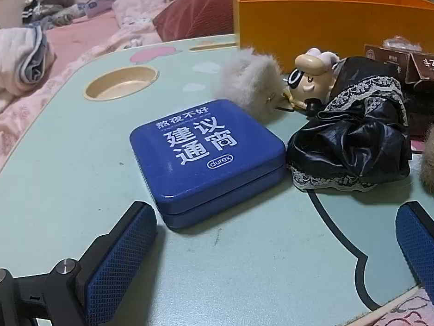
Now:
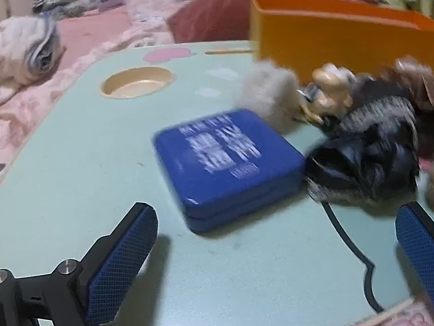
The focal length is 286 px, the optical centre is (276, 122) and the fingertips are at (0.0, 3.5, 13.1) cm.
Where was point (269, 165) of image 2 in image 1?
[246, 154]
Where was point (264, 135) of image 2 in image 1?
[240, 123]
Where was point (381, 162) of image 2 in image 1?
[368, 145]
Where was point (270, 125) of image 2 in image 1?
[251, 114]
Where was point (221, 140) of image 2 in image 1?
[198, 132]
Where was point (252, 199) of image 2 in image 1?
[231, 191]
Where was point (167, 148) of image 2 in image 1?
[143, 145]
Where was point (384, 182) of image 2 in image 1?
[373, 166]
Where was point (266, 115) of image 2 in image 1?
[246, 104]
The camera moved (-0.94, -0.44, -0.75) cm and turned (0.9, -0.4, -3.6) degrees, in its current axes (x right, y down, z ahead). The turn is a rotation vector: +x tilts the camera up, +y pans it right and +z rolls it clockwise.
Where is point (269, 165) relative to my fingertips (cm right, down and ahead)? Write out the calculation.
Match in image 1: (246, 154)
Lens distortion: small
Without the rotation = (246, 154) rotated by (-0.9, 0.4, 3.6) degrees = (246, 157)
Shift in x = 246 − 269 = -23 px
Pixels from centre = 246 − 276 = -30 px
Depth = (focal length × move right − pixels from centre × move ahead) ÷ shift = (286 × (-0.94) − (-30) × (-0.75)) ÷ (-23) = (-268.84 − 22.5) ÷ (-23) = -291.34 ÷ (-23) = 12.7 cm
Right of the camera = (x − centre x) × depth ÷ focal length = (269 − 276) × 12.7 ÷ 286 = -0.3 cm
Down from the camera = (y − centre y) × depth ÷ focal length = (165 − 122) × 12.7 ÷ 286 = 1.9 cm
Offset = (right, down, depth) − fingertips = (-0.3, 1.9, 12.7) − (0.0, 3.5, 13.1) = (-0.3, -1.6, -0.4) cm
Between the fingers? maybe
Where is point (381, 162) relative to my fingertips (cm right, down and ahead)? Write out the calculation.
Match in image 1: (368, 145)
Lens distortion: too large to triangulate
Estimated depth ≈ 13.1 cm
Right of the camera ≈ 5.1 cm
Down from the camera ≈ 1.9 cm
Offset = (right, down, depth) − fingertips = (5.1, 1.9, 13.1) − (0.0, 3.5, 13.1) = (5.1, -1.6, 0.0) cm
Between the fingers? no
